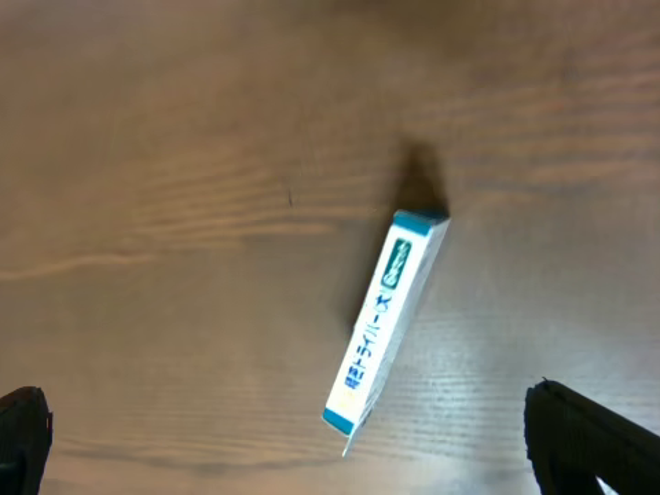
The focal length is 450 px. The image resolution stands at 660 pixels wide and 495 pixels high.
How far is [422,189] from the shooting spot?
309 mm

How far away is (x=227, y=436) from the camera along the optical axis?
15.15 inches

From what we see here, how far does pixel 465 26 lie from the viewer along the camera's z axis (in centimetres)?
28.6

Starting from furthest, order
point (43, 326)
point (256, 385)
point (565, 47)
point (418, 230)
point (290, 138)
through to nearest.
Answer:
point (43, 326) > point (256, 385) > point (290, 138) > point (565, 47) > point (418, 230)

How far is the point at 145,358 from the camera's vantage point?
0.398 metres

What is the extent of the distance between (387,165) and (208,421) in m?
0.268

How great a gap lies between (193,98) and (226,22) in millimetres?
61

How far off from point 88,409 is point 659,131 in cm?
51.3

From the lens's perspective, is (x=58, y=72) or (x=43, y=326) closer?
(x=58, y=72)

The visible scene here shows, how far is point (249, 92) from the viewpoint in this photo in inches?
13.07

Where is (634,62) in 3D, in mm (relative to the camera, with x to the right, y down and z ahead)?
(175, -107, 266)

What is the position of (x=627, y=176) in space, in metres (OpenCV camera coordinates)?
(0.177, -0.042, 0.275)

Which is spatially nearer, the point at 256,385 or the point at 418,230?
the point at 418,230

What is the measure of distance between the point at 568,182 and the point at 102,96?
0.363 meters

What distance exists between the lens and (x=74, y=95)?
0.377m

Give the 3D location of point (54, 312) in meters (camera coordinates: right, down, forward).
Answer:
(-0.271, 0.064, 0.421)

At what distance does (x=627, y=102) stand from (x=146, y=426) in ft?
1.484

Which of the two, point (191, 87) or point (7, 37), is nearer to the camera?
point (191, 87)

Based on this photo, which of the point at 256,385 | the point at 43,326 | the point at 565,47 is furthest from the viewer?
the point at 43,326

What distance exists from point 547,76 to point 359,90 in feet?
0.383

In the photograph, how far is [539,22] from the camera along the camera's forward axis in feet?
0.903

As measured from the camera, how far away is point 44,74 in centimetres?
38.2

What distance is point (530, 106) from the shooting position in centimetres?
28.4
